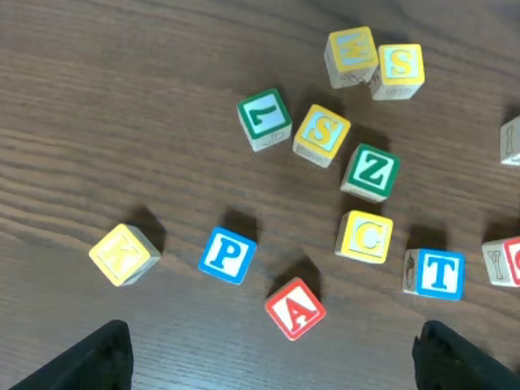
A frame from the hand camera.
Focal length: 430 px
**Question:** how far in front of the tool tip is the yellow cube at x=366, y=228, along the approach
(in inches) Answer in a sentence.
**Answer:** The yellow cube at x=366, y=228 lies ahead of the gripper tips, along the gripper axis, by 6.8 in.

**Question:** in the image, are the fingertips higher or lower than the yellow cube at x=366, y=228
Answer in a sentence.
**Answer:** The fingertips are lower in the image.

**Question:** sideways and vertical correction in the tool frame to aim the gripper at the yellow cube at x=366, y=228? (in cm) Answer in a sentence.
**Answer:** The alignment correction needed for the yellow cube at x=366, y=228 in the gripper's frame is 6.4 cm to the right and 7.1 cm down.

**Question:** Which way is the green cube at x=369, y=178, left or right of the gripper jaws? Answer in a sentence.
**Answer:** Relative to the gripper, the green cube at x=369, y=178 is on the right.

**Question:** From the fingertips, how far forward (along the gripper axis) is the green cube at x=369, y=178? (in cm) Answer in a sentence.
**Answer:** In the gripper's forward direction, the gap from the tips to the green cube at x=369, y=178 measures 19.1 cm.

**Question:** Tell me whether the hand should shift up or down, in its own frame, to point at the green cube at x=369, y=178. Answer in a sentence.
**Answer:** In gripper coordinates, the vertical direction toward the green cube at x=369, y=178 is down.

